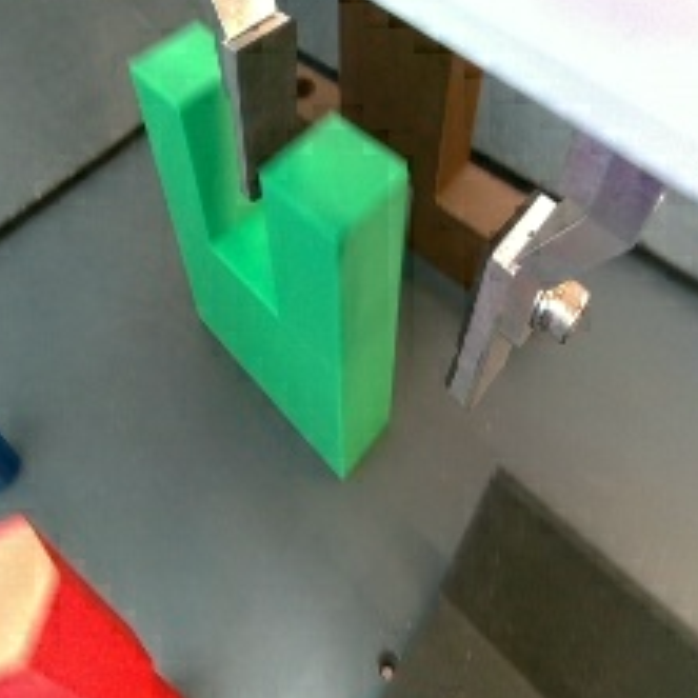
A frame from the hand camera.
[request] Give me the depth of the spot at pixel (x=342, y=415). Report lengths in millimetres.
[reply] 176 mm
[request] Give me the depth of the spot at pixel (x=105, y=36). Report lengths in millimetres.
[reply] 303 mm
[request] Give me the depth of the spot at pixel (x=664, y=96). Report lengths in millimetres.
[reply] 62 mm
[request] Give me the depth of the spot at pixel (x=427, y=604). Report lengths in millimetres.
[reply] 180 mm
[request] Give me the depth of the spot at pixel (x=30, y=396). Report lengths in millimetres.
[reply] 223 mm
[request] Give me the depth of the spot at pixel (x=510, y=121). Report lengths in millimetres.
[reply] 285 mm
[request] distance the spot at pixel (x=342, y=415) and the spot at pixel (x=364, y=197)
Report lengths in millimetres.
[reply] 64 mm
